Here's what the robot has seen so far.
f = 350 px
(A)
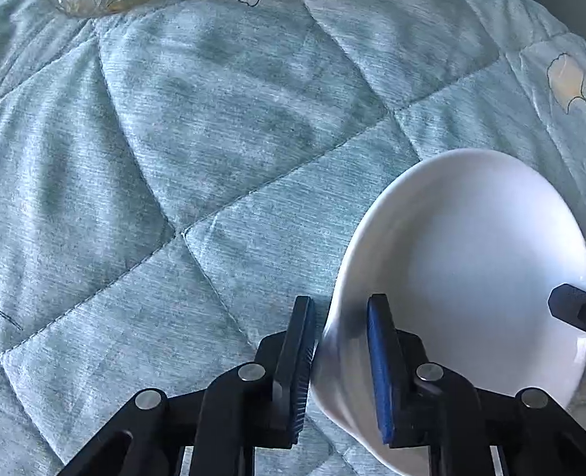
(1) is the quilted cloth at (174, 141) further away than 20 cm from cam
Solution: no
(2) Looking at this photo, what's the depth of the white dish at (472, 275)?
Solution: approximately 12.8 cm
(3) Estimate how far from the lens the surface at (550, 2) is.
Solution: approximately 25.9 cm
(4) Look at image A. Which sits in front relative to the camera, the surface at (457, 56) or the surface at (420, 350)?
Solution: the surface at (420, 350)
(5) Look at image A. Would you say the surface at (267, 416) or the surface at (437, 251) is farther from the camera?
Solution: the surface at (437, 251)
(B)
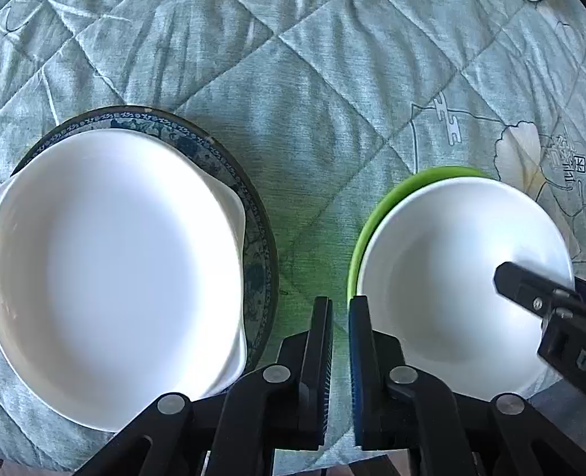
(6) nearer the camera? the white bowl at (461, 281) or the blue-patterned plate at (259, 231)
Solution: the white bowl
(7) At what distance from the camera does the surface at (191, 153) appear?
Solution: approximately 17.8 cm
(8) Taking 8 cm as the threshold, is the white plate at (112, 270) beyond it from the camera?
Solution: yes
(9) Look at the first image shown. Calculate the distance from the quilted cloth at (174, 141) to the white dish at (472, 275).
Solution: approximately 12.9 cm
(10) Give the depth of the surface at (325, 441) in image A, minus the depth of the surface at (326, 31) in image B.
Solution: -9.4 cm
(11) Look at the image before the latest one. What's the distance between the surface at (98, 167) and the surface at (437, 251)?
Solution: approximately 13.5 cm
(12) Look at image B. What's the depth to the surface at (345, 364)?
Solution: approximately 19.7 cm
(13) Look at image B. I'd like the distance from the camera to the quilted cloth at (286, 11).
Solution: approximately 20.4 cm
